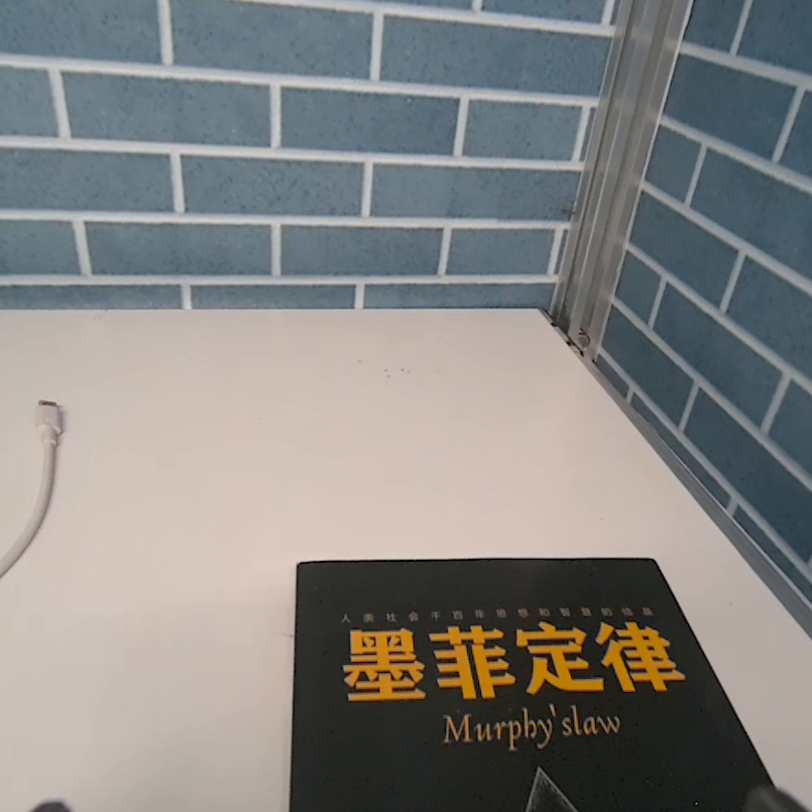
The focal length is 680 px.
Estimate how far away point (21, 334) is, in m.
0.407
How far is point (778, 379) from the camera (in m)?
0.383
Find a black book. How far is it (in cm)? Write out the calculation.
Location: (527, 748)
Edges: (290, 787), (757, 787)
Apparent size = 757 − 290 = 467 px
True size ≈ 14.5 cm
Distance from the camera = focal length × true size / apparent size = 680 × 14.5 / 467 = 21.1 cm
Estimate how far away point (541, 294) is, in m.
0.555
